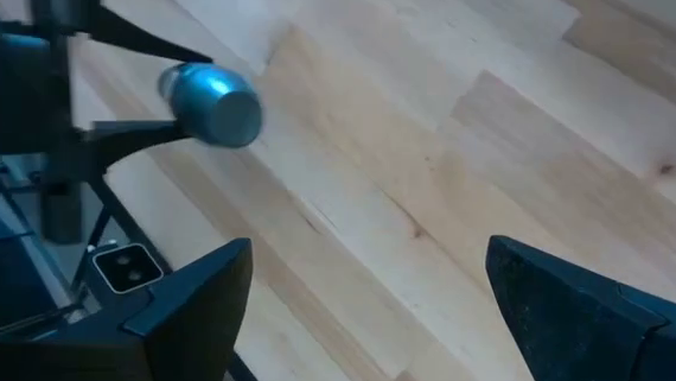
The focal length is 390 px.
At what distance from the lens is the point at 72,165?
215mm

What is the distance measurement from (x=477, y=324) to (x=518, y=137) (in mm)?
106

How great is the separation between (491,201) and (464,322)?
2.83 inches

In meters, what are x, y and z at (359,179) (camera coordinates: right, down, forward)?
(0.014, -0.007, 0.244)

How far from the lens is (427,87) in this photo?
0.22 m

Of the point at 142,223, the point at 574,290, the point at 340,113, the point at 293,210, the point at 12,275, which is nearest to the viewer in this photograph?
the point at 574,290

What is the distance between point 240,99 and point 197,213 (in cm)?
14.7

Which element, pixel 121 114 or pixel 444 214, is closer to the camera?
pixel 444 214

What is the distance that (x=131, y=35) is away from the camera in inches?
8.60

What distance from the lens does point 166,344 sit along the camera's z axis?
0.06 m

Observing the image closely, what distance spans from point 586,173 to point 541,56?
62 mm

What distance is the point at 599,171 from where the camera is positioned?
181 mm

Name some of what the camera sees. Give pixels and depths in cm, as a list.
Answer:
- bottle [211,102]: 20.2 cm

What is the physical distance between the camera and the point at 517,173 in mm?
199

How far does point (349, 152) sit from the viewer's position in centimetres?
24.6

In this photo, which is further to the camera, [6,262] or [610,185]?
[6,262]

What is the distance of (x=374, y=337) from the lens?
249 millimetres

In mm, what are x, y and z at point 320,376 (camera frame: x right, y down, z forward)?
(-12, 132, 273)
